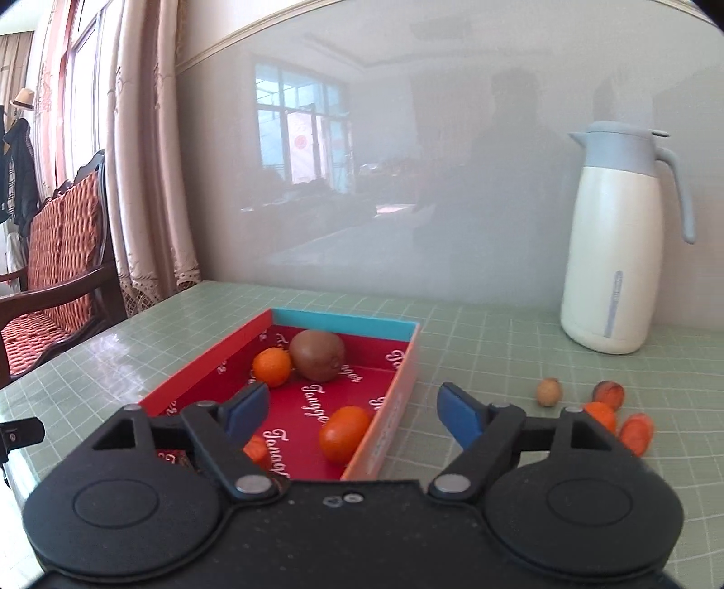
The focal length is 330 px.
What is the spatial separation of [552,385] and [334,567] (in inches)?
11.08

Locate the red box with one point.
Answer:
(394,410)

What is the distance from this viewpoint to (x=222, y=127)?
0.605 metres

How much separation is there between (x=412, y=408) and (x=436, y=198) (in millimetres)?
327

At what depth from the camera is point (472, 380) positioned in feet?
1.033

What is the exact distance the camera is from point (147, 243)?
65.3 cm

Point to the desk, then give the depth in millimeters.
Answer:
[475, 345], 377 millimeters

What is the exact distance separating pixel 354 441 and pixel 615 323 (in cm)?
31.3

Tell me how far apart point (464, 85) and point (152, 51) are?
0.705 m

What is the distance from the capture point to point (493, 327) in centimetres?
41.3

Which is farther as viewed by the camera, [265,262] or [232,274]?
[232,274]

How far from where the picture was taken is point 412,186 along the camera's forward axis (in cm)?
49.0

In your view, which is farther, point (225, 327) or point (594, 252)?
point (225, 327)

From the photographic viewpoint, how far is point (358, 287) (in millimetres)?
593

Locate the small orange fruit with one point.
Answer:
(256, 449)

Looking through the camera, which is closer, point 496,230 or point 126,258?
point 496,230

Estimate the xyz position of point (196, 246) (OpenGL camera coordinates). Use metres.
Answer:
(-0.385, 0.151, -0.754)

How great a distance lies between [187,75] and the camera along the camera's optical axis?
0.598 metres

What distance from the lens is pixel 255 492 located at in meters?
0.053

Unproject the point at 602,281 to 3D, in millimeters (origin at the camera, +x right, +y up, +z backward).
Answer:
(274, 30, -297)
